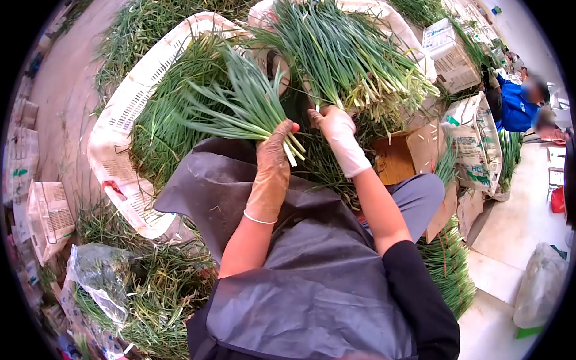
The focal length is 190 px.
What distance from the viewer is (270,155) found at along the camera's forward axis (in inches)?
12.77

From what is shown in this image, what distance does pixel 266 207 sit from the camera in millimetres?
337

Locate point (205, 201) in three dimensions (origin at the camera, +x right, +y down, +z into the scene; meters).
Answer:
(-0.147, 0.038, 0.312)

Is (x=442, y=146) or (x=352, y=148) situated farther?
(x=442, y=146)

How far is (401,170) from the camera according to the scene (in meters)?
0.745

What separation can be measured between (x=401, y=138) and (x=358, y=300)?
2.260ft

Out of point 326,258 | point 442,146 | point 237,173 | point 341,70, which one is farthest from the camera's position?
point 442,146

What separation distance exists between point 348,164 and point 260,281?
0.904ft

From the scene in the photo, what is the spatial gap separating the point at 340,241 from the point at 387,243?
0.108 meters

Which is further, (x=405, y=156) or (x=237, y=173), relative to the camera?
(x=405, y=156)

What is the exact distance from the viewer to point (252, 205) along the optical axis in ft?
1.096

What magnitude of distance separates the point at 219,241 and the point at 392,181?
0.819 m

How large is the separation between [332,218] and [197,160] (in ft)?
1.155

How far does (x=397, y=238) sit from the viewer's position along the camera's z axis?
1.065 ft

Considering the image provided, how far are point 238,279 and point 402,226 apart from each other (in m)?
0.346

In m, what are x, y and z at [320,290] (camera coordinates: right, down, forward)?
(0.043, 0.147, 0.218)

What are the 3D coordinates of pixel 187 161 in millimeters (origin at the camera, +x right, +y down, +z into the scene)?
(-182, -33, 306)

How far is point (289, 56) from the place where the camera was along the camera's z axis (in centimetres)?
43.1

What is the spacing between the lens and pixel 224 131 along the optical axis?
1.150 feet

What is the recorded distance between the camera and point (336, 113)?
391mm

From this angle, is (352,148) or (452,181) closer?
(352,148)

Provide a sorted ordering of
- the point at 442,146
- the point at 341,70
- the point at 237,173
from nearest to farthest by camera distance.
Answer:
the point at 237,173
the point at 341,70
the point at 442,146

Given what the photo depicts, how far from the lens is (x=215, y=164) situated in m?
0.328
